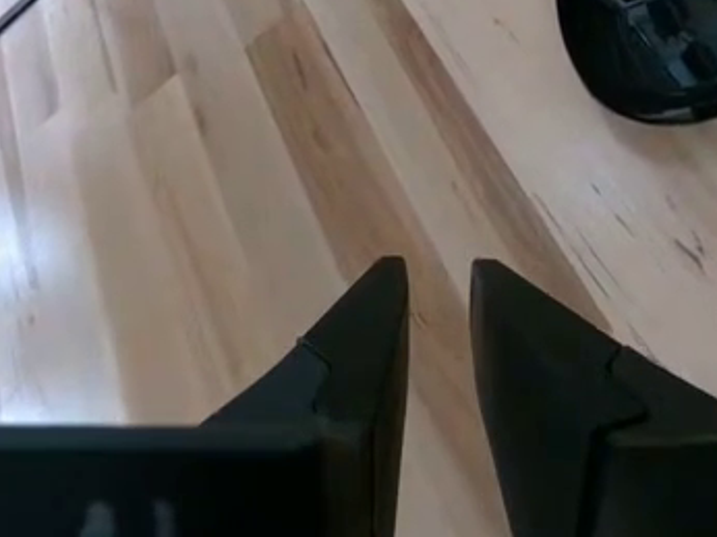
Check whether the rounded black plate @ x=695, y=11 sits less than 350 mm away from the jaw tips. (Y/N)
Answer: Y
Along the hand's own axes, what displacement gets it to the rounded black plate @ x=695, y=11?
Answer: right: 103 mm / up: 29 mm / forward: 155 mm
